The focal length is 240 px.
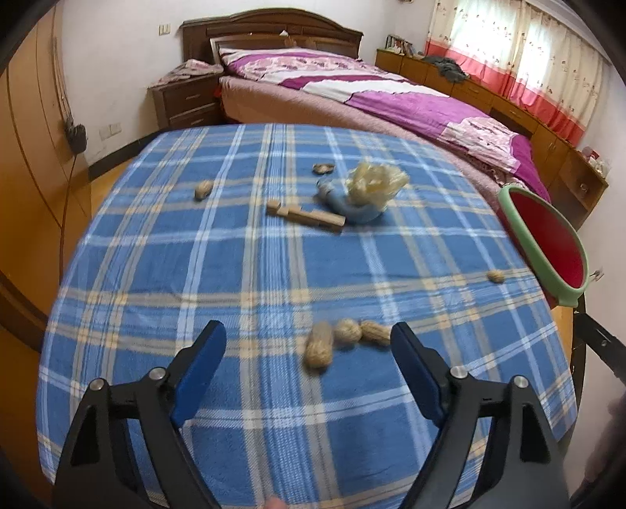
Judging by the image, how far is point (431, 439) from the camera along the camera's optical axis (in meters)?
0.11

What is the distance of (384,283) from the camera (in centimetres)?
19.3

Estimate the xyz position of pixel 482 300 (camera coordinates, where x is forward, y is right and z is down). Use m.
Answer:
(0.189, 0.169, 0.041)

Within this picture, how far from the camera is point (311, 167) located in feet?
0.97

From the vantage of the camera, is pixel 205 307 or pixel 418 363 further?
pixel 205 307

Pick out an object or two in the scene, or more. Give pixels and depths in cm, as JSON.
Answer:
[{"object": "shell", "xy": [323, 168], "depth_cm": 28.8}, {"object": "blue plaid cloth", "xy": [254, 274], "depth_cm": 18.6}, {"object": "peanut", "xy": [204, 189], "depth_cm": 23.2}, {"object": "wooden block", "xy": [305, 214], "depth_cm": 22.2}]

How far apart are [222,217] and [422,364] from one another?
209 mm

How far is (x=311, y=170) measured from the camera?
290 millimetres

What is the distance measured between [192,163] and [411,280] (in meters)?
0.30

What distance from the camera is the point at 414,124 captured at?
28.33 inches

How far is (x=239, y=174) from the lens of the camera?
0.893 feet

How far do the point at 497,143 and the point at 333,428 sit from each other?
128.3 cm

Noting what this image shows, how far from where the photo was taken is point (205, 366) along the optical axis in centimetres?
8.0

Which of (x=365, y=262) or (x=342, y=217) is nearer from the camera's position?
(x=365, y=262)

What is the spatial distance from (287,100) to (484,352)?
1188mm

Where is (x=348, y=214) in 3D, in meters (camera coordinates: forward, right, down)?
(0.225, 0.037, -0.042)

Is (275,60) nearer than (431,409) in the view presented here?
No

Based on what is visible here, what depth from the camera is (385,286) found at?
191 millimetres
